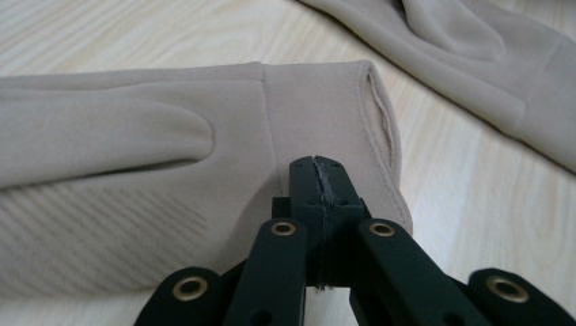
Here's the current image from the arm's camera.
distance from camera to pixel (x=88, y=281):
3.2 in.
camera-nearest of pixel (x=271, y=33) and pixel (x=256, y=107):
Pixel (x=256, y=107).
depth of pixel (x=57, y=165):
3.6 in.
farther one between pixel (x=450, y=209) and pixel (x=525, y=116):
Pixel (x=525, y=116).
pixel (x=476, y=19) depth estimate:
6.7 in.
